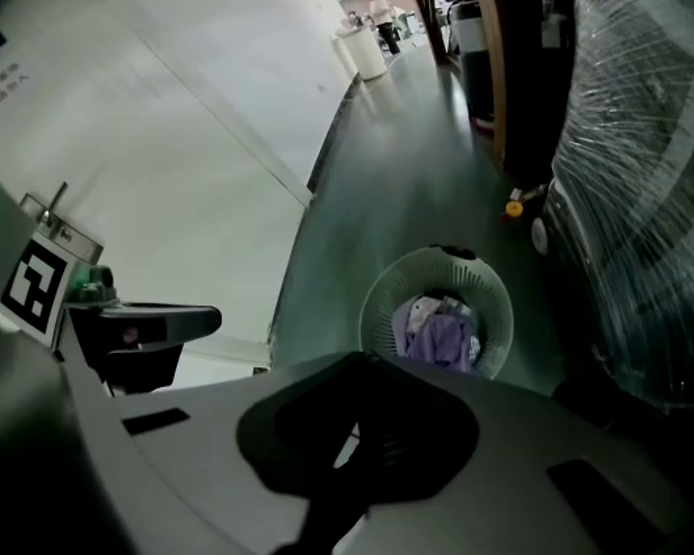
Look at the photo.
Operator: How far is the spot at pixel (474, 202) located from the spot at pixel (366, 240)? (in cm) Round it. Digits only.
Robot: 52
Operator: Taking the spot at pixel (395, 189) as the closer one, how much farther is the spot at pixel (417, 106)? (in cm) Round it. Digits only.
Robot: 22
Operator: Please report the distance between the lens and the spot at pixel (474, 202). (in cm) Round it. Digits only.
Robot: 72
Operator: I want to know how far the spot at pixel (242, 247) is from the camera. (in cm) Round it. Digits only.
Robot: 89
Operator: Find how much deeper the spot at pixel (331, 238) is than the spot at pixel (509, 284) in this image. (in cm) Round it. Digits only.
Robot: 51
